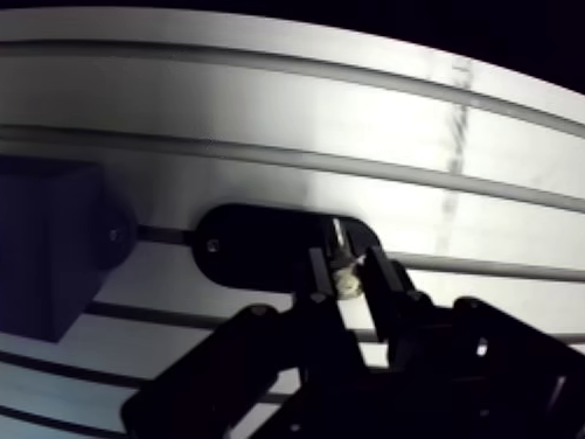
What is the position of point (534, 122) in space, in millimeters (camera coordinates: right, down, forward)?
(155, -62, 252)

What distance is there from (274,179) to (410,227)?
83mm

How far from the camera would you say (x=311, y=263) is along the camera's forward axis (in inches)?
6.53

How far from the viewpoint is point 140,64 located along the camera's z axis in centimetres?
21.9

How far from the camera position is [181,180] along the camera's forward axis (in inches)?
9.25

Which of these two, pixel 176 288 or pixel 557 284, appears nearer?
pixel 176 288

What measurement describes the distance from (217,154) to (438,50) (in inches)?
5.43

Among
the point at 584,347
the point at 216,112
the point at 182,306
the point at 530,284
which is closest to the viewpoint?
the point at 216,112

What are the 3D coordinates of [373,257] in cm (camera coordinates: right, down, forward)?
(3.1, 1.4, 17.0)

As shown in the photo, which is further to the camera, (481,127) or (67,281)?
(481,127)

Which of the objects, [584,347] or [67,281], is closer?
[67,281]

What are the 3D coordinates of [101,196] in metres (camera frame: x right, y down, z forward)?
(-0.102, -0.012, 0.223)

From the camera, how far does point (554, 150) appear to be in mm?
252

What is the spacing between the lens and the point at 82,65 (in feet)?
0.706

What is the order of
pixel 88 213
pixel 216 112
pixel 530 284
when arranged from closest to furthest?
pixel 88 213 → pixel 216 112 → pixel 530 284

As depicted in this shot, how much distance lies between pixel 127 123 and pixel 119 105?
0.035 ft

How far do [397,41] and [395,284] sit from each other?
0.146m

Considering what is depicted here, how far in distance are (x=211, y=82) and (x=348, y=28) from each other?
3.15 inches

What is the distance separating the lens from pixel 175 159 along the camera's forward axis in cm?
23.2

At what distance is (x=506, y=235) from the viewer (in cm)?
26.1

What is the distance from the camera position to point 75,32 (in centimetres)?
21.0

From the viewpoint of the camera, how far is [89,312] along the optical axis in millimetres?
248

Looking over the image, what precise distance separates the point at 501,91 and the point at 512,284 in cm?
12.4
